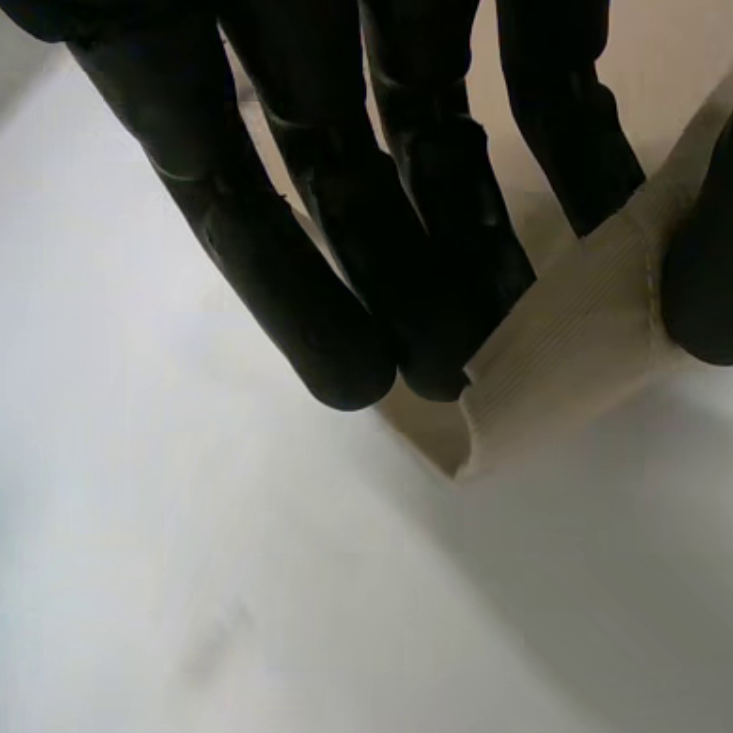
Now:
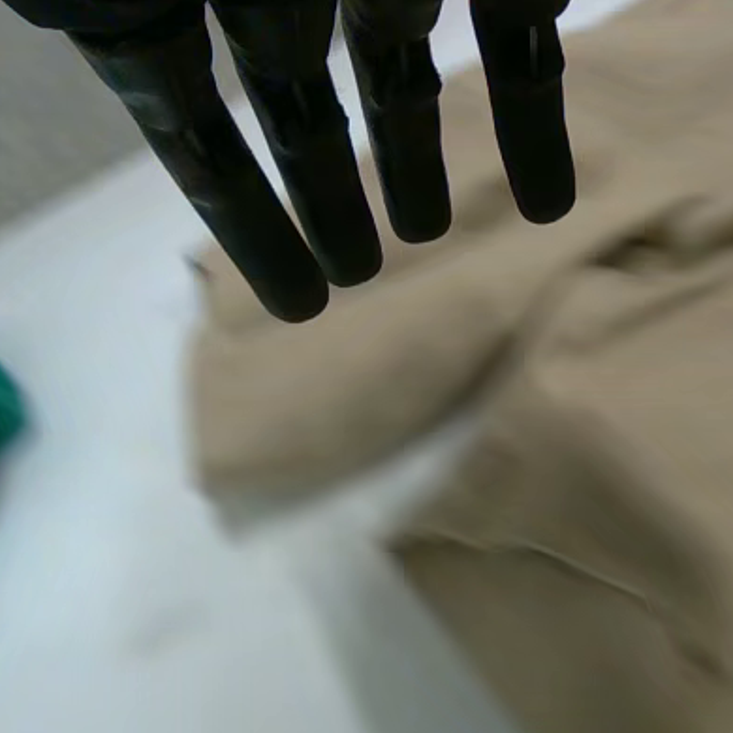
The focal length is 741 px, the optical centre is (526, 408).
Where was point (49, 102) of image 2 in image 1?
out of view
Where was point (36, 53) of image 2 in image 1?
out of view
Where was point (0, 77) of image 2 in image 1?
out of view
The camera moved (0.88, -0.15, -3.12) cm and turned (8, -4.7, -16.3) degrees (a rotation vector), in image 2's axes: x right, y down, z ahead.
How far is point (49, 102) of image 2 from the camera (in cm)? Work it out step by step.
In image 1: out of view, so can't triangulate
Depth: about 61.5 cm
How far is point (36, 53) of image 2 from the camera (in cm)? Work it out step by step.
In image 1: out of view, so can't triangulate
Depth: about 59.6 cm
